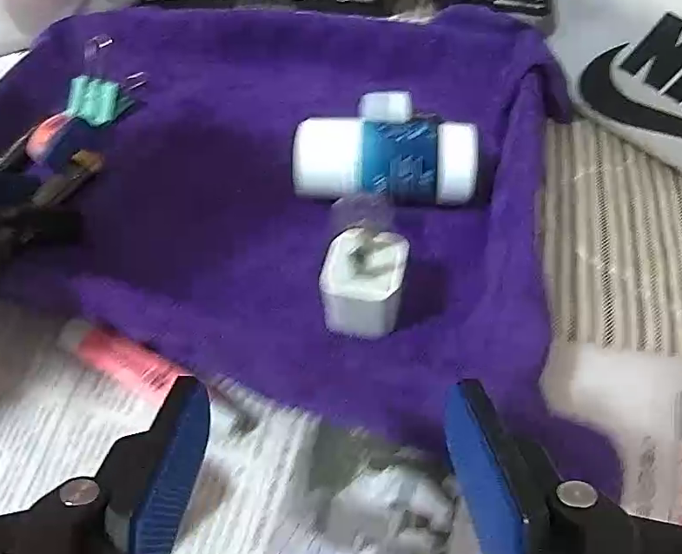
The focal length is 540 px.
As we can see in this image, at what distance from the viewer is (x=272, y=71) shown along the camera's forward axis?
0.306 metres

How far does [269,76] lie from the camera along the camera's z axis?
30.5cm

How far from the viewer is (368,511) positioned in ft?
0.561

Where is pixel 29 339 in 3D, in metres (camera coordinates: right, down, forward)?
(-0.144, 0.030, 0.216)

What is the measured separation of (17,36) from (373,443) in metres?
0.426

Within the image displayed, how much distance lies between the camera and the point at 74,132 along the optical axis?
268mm

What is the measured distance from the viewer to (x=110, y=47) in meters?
0.326

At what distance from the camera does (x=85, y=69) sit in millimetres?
326

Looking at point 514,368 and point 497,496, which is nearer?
point 497,496

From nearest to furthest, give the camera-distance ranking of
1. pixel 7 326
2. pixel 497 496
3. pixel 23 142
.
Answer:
pixel 497 496 → pixel 7 326 → pixel 23 142

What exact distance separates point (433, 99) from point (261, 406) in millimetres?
186

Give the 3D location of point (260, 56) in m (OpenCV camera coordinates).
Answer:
(-0.049, -0.136, 0.307)

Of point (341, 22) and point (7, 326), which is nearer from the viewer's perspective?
point (7, 326)

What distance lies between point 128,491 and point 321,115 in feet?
0.785

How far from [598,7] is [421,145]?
0.383 feet

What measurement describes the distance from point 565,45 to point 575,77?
0.061 ft

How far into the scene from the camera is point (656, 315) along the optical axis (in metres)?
0.204

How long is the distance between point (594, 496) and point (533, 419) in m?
0.074

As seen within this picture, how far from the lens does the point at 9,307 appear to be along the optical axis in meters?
0.227

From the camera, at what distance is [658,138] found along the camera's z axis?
0.235 metres

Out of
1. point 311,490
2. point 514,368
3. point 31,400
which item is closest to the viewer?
point 514,368

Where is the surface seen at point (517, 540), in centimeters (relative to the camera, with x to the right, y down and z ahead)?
(2.7, 4.0, 7.1)

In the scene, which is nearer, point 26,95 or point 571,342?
point 571,342
